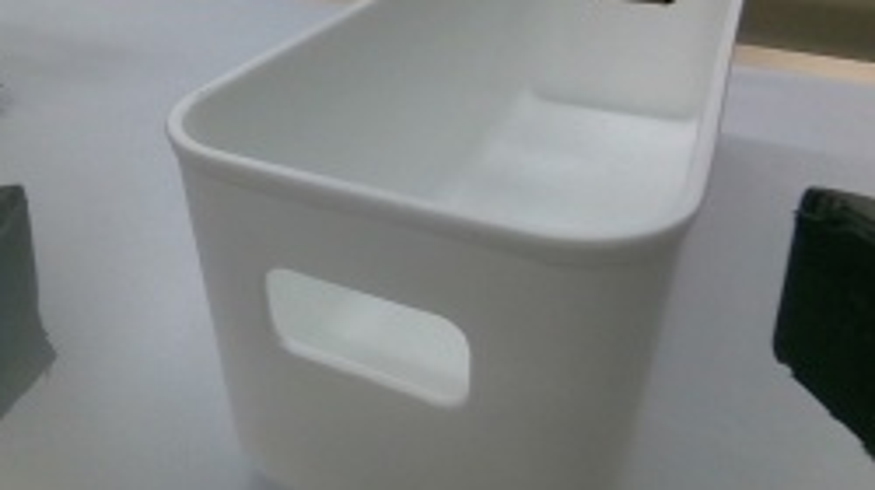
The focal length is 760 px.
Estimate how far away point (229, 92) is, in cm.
16.6
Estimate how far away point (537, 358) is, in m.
0.123
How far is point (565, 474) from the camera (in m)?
0.135
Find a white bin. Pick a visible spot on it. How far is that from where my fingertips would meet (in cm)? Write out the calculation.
Where the fingertips would meet: at (395, 203), depth ~ 11.2 cm
White bin: at (446, 162), depth ~ 30.1 cm
Forward = object depth - fingertip depth = 30.1 - 11.2 = 18.9 cm
Right of the fingertips ~ 3.5 cm
Down from the fingertips ~ -0.5 cm
Total distance = sqrt(forward**2 + right**2 + down**2) = sqrt(18.9**2 + 3.5**2 + (-0.5)**2) = 19.2 cm
